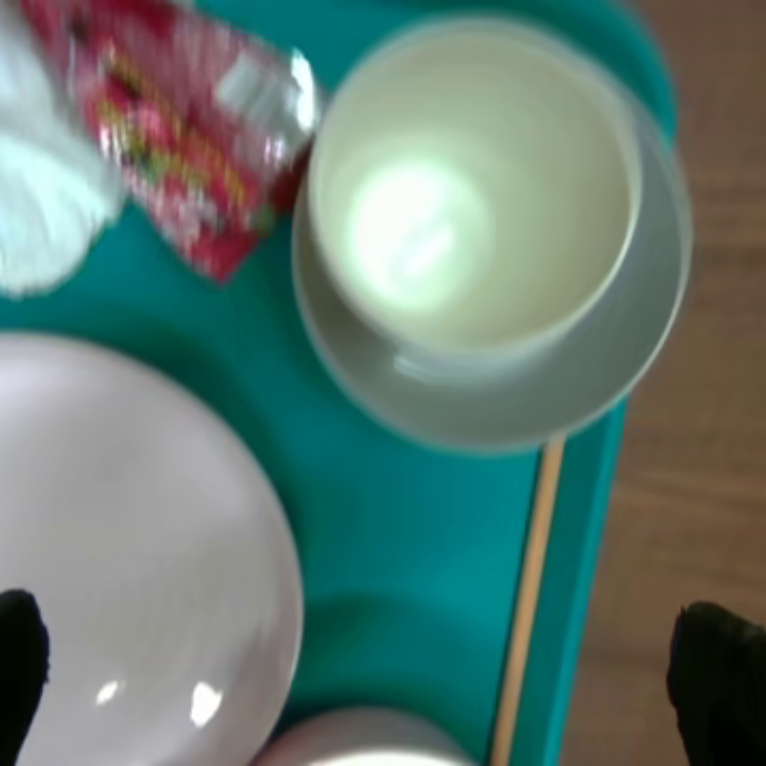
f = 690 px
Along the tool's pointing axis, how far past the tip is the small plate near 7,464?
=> 0.130 meters
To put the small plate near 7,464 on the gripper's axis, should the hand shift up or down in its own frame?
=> down
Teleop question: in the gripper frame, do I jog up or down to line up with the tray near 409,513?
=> down
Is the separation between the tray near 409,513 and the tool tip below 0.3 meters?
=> yes
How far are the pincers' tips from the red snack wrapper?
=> 0.172 meters
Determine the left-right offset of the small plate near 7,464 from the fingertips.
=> 0.122 meters left
